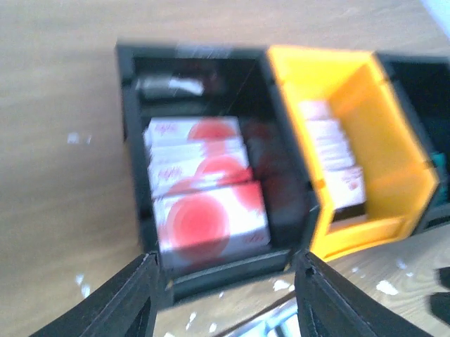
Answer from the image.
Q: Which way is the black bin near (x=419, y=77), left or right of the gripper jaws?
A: right
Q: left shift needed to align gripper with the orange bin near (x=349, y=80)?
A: no
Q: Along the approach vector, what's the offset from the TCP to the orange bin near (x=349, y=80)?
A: 22.8cm
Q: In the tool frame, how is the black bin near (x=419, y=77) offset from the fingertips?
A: 22.7cm to the right, 3.4cm up, 26.3cm forward
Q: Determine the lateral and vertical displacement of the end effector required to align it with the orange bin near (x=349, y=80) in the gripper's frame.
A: 12.9cm to the right, 3.5cm up
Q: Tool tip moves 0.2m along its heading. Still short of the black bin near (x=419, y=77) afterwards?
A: yes
